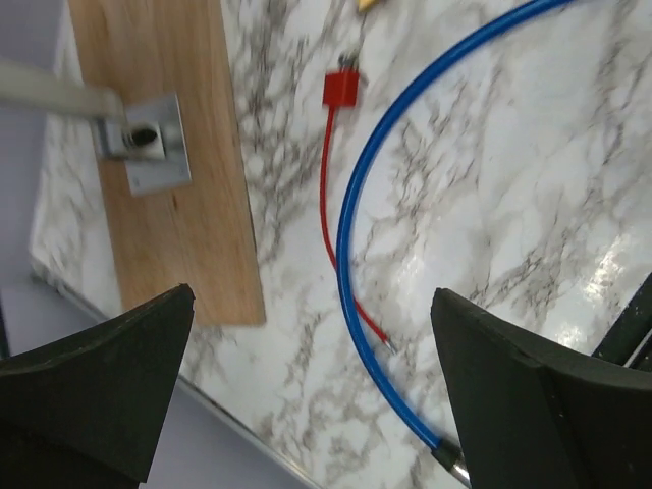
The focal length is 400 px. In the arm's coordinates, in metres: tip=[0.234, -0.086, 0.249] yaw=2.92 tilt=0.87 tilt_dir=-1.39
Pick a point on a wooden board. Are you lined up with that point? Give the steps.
Wooden board: at (148, 50)
Going straight down, the gripper lands at: (434, 246)
Gap right in the picture ~ -0.321 m
Gap up in the picture ~ 0.219 m
Picture right, in the arm's axes = (cos(yaw), sin(yaw)) = (cos(2.92), sin(2.92)) = (-0.976, 0.220)
Picture up, in the arm's axes = (-sin(yaw), cos(yaw)) = (-0.220, -0.976)
Move = gap right * picture right + gap up * picture up = -0.321 * (-0.976, 0.220) + 0.219 * (-0.220, -0.976) = (0.265, -0.284) m
Target = tip + move = (0.234, -0.086) + (0.265, -0.284) = (0.499, -0.370) m
Length of the move = sqrt(0.265**2 + (-0.284)**2) = 0.388 m
Lined up (within 0.02 m)? 0.388 >= 0.02, so no
